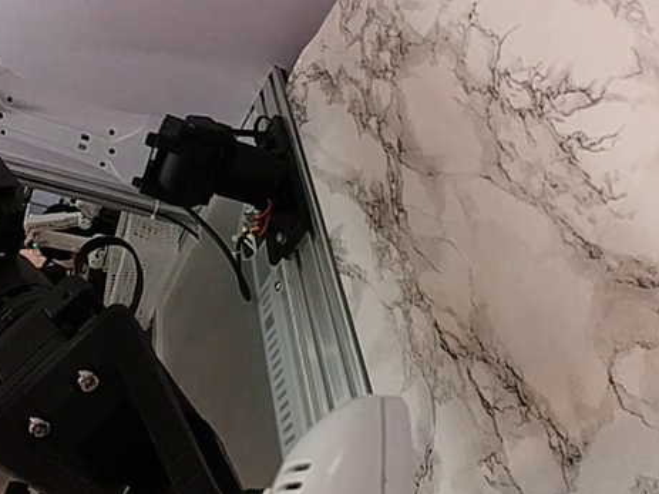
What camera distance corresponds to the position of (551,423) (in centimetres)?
20.5

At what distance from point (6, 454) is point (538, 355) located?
8.88 inches

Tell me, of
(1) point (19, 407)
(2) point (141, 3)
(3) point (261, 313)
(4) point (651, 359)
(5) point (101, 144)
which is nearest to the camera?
(1) point (19, 407)

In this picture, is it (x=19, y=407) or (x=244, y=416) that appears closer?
(x=19, y=407)

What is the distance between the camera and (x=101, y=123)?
0.411 metres

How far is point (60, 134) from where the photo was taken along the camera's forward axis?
15.76 inches

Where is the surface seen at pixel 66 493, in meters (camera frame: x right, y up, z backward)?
(-0.072, -0.068, -0.109)

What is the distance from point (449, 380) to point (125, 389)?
0.190 m

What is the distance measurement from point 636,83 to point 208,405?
56.0cm

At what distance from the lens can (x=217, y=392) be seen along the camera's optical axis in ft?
1.842

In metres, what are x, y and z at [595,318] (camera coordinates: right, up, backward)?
(0.122, -0.032, -0.201)

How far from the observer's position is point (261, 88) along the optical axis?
67.7 cm

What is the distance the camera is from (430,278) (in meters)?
0.304

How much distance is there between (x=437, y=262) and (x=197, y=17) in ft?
1.566

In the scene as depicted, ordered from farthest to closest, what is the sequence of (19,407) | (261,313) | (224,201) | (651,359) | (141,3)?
(224,201)
(141,3)
(261,313)
(651,359)
(19,407)

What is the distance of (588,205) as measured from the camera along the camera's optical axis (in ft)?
0.713

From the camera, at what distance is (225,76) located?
0.649 meters

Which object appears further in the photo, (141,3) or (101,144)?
(141,3)

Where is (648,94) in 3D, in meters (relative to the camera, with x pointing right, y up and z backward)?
(0.154, 0.074, -0.195)

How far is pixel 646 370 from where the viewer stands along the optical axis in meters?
0.172

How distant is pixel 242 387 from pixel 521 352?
0.343m

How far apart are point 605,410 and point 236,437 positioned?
0.397 metres

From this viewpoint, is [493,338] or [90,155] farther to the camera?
[90,155]
